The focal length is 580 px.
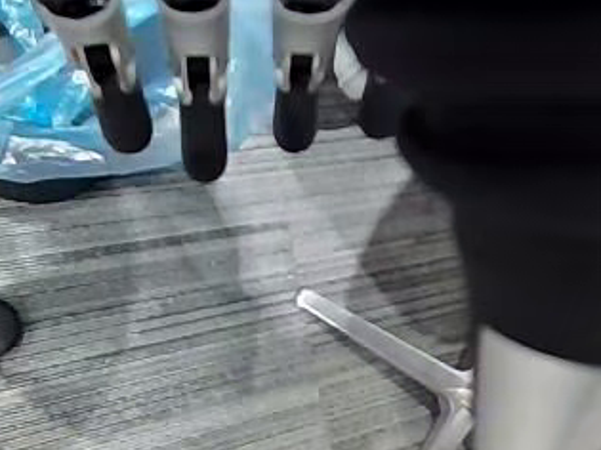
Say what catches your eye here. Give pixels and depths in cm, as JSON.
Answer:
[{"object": "grey carpet", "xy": [203, 370], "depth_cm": 59.3}]

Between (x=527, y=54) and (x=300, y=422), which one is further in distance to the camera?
(x=300, y=422)

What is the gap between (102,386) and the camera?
1.791ft

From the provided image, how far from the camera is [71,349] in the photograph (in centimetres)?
53.8

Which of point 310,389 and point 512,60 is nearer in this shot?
point 512,60

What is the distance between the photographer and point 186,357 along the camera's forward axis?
587 mm

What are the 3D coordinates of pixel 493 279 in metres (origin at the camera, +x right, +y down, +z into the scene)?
(0.021, 0.006, 0.065)

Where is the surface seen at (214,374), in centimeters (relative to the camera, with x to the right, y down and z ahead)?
(-9.1, 16.0, 59.7)

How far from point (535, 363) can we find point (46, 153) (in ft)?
0.923

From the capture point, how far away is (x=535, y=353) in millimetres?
65

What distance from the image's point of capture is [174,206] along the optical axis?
1.996 feet

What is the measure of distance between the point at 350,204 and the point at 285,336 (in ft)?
0.587

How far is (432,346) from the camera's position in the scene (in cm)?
71.6

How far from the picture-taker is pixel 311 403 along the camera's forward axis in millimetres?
638

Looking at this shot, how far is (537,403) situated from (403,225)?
0.670 metres

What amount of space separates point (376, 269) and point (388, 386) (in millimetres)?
140

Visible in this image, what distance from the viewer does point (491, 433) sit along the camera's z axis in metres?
0.074
